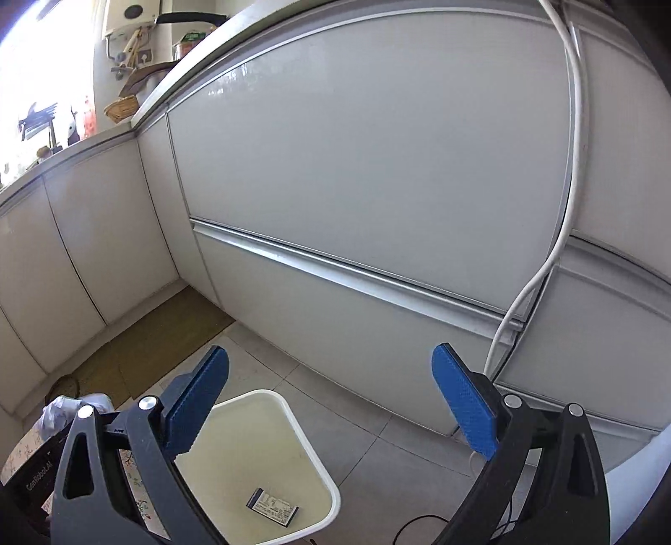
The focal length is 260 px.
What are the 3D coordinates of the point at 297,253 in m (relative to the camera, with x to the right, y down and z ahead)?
(-0.048, -0.036, 0.375)

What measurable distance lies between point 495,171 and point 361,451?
0.56 m

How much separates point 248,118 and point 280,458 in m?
0.59

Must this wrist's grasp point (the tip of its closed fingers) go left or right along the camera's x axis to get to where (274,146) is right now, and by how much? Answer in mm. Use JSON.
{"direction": "left", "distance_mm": 74}

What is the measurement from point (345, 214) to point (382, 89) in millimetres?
148

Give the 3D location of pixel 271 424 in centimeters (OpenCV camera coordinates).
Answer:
(-9.5, 23.8, 36.4)

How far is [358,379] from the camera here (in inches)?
18.35

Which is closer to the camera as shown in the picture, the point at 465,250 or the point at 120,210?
the point at 465,250

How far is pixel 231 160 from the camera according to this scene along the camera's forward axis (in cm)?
37.1

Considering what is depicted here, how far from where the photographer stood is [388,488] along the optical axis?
38.7cm

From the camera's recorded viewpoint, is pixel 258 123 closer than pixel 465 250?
No

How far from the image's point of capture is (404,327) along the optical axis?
32.0 centimetres

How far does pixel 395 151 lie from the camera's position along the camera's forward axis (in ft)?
0.71

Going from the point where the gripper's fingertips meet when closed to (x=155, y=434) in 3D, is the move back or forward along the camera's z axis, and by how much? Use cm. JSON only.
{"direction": "back", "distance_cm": 7.9}

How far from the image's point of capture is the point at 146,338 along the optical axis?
0.79 metres

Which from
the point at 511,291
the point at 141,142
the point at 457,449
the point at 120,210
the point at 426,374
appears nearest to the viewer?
the point at 511,291

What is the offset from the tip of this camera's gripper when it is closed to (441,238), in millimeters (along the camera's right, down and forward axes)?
(107, -75, 104)

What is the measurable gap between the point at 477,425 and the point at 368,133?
24.7cm

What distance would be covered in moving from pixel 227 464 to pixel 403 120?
22.90 inches

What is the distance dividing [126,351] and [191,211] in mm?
638

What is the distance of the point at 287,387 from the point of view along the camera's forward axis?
62.9cm

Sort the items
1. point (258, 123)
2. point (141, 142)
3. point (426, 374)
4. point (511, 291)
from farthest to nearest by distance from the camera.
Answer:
point (141, 142) > point (426, 374) > point (258, 123) > point (511, 291)

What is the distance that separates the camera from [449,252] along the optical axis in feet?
0.77

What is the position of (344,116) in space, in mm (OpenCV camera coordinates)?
(14, -164, 226)

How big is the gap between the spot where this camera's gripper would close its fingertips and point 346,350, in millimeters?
323

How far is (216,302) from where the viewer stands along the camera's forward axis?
2.575 ft

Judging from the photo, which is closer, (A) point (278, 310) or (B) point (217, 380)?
(B) point (217, 380)
